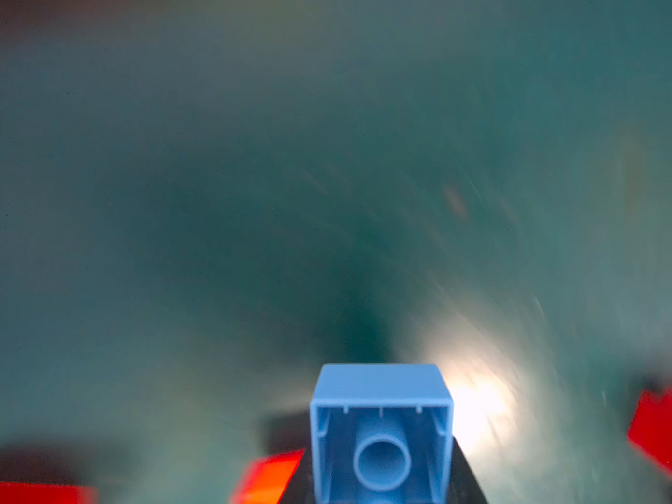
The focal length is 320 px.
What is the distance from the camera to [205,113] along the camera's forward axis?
137 mm

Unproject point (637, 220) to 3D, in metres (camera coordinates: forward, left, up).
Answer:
(0.118, -0.124, 0.012)

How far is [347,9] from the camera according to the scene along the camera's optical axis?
12.7cm

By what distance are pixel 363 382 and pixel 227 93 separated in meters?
0.115

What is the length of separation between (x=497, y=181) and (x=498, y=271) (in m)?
0.034

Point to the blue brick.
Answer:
(381,448)

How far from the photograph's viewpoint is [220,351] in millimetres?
144

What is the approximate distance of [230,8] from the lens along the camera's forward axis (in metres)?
0.133

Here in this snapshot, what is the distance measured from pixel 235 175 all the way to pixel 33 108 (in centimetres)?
8.3

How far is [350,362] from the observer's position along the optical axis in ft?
0.451

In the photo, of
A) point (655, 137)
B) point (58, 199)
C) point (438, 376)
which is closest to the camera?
point (438, 376)

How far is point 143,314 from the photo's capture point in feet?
0.481

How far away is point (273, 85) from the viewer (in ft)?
0.436

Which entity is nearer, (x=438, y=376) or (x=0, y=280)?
(x=438, y=376)

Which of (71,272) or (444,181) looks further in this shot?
(71,272)

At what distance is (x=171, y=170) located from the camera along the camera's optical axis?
0.140m

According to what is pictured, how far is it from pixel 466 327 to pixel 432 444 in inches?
2.20

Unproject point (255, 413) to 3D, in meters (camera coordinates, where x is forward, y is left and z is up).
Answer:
(0.144, 0.033, -0.065)
